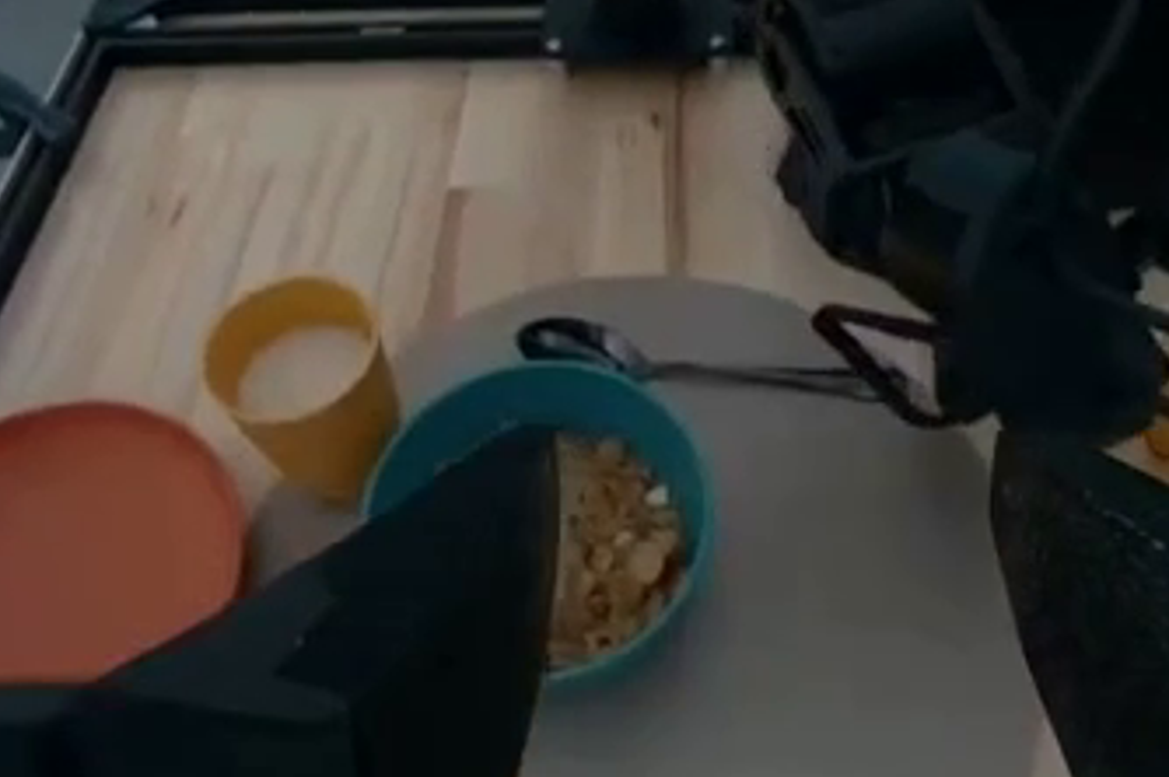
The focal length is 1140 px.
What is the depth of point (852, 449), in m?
0.58
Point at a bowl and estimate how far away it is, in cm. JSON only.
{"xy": [589, 400], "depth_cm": 53.8}
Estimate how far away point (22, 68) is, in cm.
213.8
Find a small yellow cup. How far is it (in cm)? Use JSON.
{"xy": [323, 439], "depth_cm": 50.3}
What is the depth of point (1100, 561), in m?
0.09
